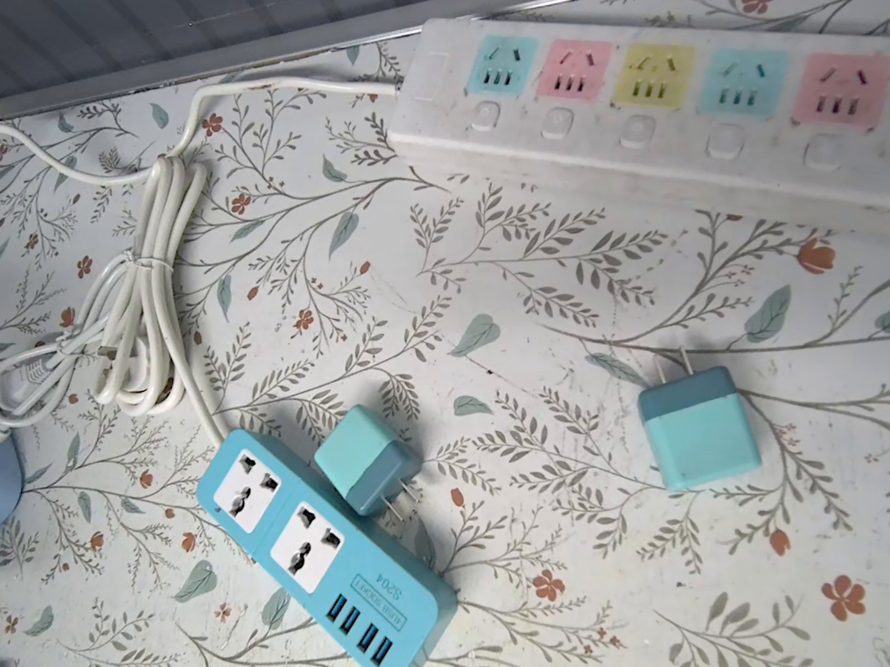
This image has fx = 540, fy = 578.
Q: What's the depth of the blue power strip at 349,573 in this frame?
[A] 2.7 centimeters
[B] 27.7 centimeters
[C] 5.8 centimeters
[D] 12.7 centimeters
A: B
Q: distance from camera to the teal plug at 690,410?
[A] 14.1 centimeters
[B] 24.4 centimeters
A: B
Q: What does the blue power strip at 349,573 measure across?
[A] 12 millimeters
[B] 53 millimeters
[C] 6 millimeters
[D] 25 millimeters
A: B
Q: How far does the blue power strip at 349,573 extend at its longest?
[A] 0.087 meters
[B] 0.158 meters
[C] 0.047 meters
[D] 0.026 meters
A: B
